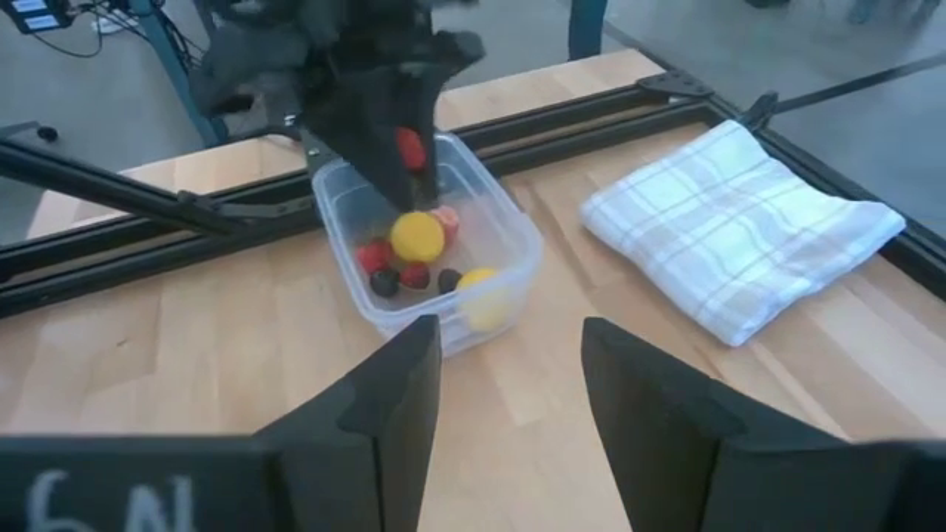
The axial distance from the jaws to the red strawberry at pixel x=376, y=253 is twenty-seven centimetres.
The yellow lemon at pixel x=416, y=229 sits thirty-nine centimetres from the camera.
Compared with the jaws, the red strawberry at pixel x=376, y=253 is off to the left.
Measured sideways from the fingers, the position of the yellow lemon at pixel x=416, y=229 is six centimetres to the left.
